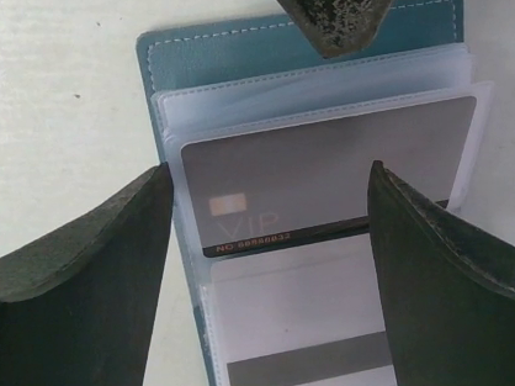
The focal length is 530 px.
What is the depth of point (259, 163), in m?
0.167
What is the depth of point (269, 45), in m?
0.165
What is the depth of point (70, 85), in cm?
16.8
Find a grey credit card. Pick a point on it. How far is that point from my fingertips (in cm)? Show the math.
Where the fingertips would meet: at (268, 177), depth ≈ 14.9 cm
Grey credit card: at (275, 179), depth ≈ 16.9 cm
Ahead = object depth − fingertip depth = 16.9 − 14.9 = 2.0 cm
Right of the fingertips ≈ 0.2 cm
Down from the fingertips ≈ 0.3 cm
Distance = √(ahead² + right² + down²) = √(2.0² + 0.2² + 0.3²) = 2.0 cm
